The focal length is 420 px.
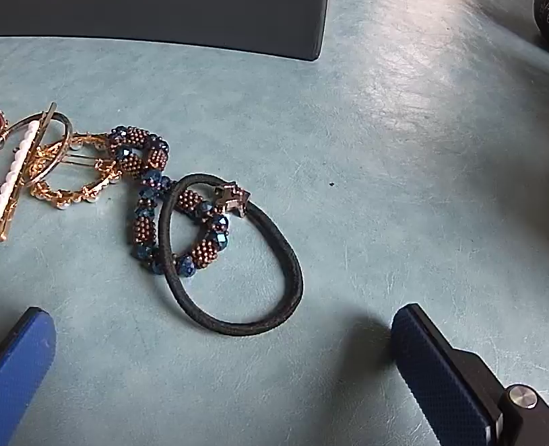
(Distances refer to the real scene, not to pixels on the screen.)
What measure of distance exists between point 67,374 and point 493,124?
22.2cm

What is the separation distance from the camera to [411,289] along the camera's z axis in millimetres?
131

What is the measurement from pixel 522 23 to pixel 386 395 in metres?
0.382

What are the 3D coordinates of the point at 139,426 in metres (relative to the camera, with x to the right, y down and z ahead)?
(-0.034, 0.055, 0.097)

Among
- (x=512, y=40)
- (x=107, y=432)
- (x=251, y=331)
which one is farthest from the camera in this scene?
(x=512, y=40)

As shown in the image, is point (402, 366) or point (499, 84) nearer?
point (402, 366)

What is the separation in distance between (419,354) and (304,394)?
0.033 metres

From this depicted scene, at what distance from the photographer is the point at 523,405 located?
6.7cm

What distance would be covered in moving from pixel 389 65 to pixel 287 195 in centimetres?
12.4

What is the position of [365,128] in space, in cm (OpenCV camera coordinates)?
(4.2, -4.2, 18.2)

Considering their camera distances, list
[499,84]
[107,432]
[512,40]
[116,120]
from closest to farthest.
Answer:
1. [107,432]
2. [116,120]
3. [499,84]
4. [512,40]

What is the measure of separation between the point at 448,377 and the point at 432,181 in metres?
0.101

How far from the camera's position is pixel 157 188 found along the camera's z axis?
138mm

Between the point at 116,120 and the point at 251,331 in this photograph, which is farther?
the point at 116,120

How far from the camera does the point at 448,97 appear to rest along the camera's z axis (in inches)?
8.17

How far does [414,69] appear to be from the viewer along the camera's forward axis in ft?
0.734

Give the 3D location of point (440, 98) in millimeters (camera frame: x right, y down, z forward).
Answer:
(92, -66, 206)

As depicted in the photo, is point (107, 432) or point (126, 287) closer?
point (107, 432)

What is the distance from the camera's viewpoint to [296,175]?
0.160 meters

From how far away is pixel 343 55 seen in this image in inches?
8.88

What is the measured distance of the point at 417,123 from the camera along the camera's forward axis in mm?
189

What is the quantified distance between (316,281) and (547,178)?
13.7 cm

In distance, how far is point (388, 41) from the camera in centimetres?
24.4
